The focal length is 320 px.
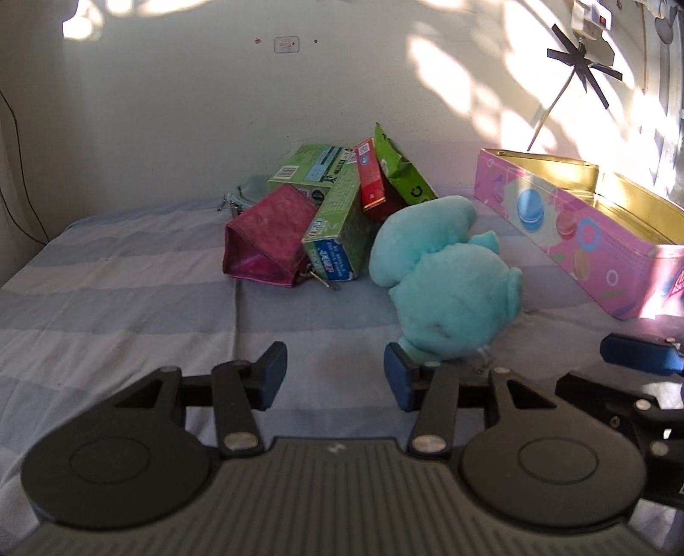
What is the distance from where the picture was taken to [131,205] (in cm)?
44.0

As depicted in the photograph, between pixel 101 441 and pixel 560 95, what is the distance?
645 mm

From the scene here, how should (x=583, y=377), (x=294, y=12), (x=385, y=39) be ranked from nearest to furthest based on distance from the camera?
(x=583, y=377) < (x=294, y=12) < (x=385, y=39)

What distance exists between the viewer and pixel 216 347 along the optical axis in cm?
19.2

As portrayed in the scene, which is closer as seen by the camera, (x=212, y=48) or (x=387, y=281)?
(x=387, y=281)

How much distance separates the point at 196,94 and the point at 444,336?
16.91 inches

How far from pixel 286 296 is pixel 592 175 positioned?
1.901 ft

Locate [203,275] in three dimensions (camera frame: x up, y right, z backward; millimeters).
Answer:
(0, -114, -262)

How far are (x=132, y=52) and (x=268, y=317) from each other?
0.436 metres

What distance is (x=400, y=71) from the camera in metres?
0.369

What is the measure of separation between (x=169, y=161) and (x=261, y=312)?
336 millimetres

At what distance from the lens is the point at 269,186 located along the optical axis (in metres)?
0.336

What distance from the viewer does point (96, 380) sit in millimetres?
162

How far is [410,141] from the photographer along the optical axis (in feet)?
1.413

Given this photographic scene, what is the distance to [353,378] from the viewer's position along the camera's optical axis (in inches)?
6.74

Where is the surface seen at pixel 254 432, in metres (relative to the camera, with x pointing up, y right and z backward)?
(-0.036, -0.018, -0.064)

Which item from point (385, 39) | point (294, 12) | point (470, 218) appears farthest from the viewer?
point (385, 39)

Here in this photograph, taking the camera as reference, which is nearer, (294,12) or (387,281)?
(387,281)

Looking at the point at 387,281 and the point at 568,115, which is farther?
the point at 568,115

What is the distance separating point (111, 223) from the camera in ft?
1.285

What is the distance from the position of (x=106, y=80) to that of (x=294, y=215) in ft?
1.293

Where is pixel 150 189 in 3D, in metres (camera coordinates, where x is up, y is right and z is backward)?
(0.135, -0.292, -0.431)

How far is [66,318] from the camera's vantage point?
0.213 meters
